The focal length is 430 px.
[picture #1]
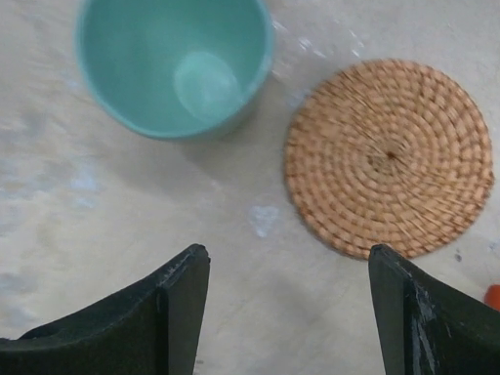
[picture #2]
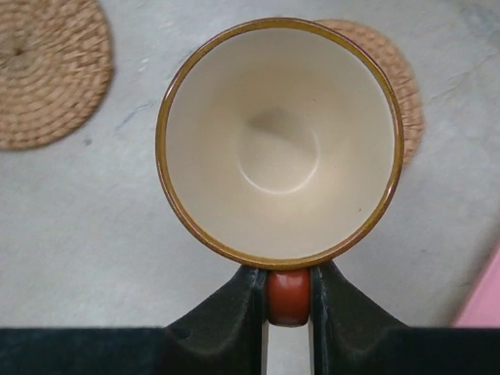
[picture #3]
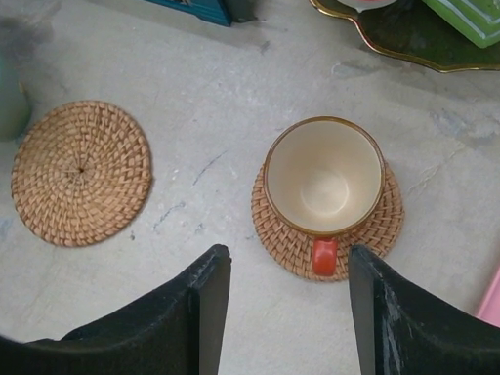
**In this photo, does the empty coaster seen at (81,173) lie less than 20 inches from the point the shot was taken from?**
Yes.

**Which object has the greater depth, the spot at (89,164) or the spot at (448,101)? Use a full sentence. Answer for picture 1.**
When the spot at (89,164) and the spot at (448,101) are compared by camera distance, the farther is the spot at (89,164).

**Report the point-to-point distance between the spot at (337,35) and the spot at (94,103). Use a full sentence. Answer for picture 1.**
The 3D distance between the spot at (337,35) and the spot at (94,103) comes to 6 inches.

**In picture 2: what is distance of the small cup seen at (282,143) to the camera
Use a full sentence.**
The z-distance from the camera to the small cup seen at (282,143) is 5 inches.

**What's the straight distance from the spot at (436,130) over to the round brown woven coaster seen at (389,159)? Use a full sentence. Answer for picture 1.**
The round brown woven coaster seen at (389,159) lies at a distance from the spot at (436,130) of about 1 inch.

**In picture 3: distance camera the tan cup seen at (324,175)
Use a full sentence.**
The distance between the camera and the tan cup seen at (324,175) comes out to 10 inches.

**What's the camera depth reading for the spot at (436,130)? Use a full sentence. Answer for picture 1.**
The estimated depth of the spot at (436,130) from the camera is 8 inches.

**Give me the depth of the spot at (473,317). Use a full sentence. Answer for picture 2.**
The camera depth at the spot at (473,317) is 8 inches.

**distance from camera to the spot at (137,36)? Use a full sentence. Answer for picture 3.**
The distance from the camera to the spot at (137,36) is 13 inches.

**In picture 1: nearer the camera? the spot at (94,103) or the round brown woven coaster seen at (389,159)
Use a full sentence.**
Between the round brown woven coaster seen at (389,159) and the spot at (94,103), the nearer to the camera turns out to be the round brown woven coaster seen at (389,159).

